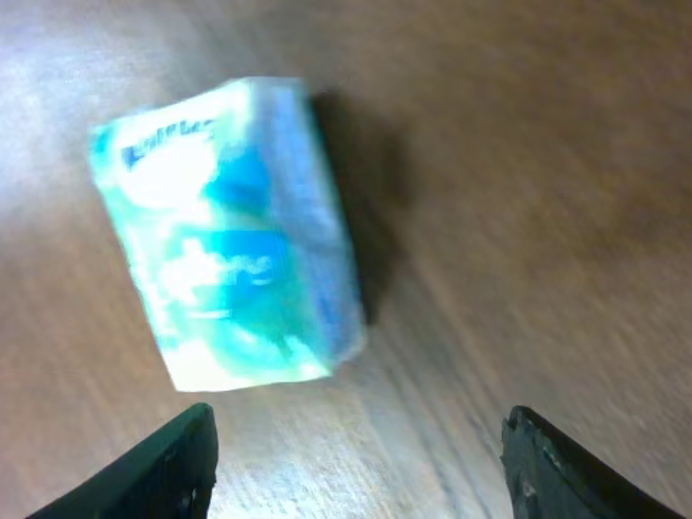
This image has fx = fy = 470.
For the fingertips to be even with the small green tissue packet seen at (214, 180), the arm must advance 1.2 in.
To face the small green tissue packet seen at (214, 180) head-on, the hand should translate 1.3 in left and 1.7 in up.
